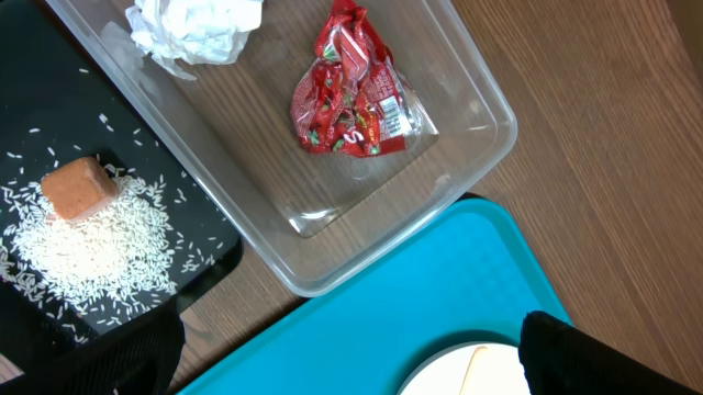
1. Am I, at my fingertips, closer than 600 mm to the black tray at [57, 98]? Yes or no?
yes
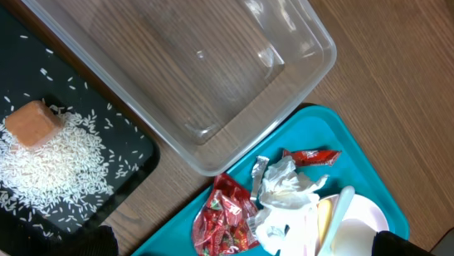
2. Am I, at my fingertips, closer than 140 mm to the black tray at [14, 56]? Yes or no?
no
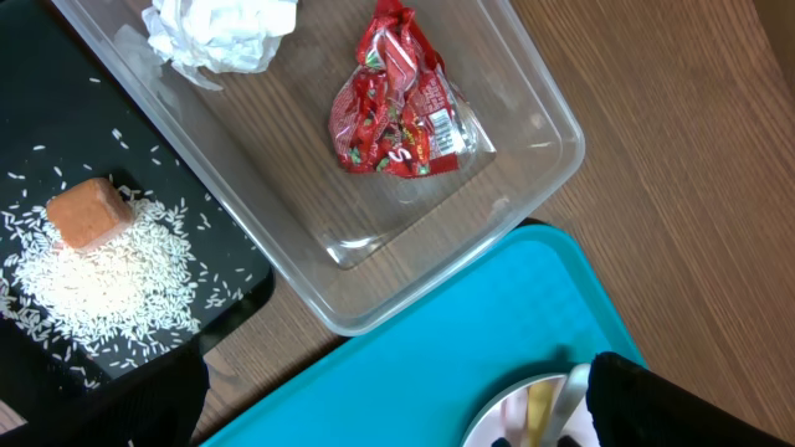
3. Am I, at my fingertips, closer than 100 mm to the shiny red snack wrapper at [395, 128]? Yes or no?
no
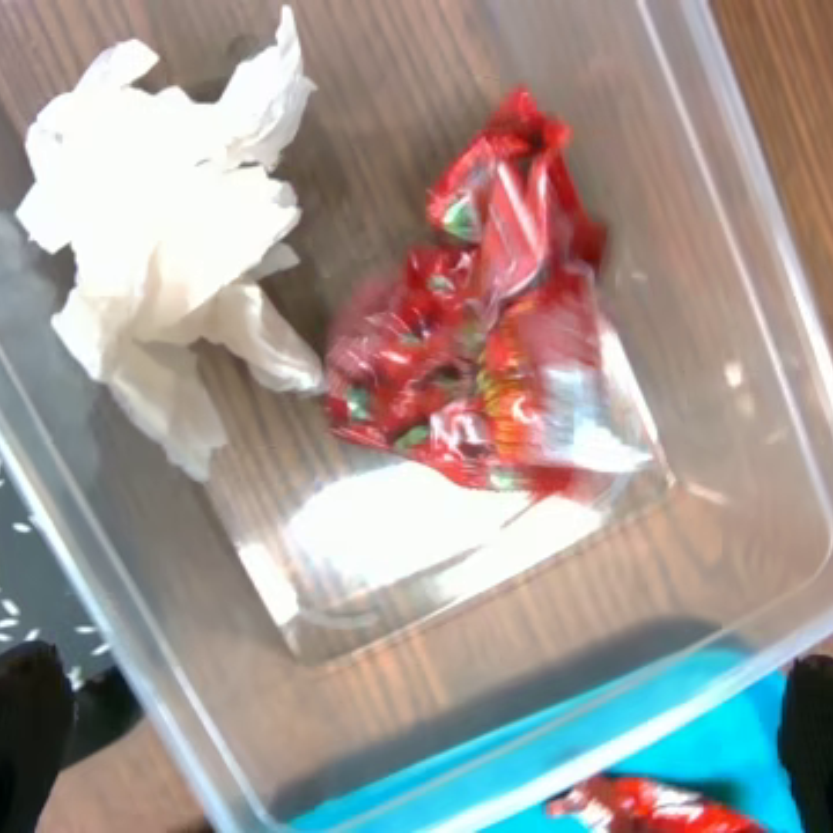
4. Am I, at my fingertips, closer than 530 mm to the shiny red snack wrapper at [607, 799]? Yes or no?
yes
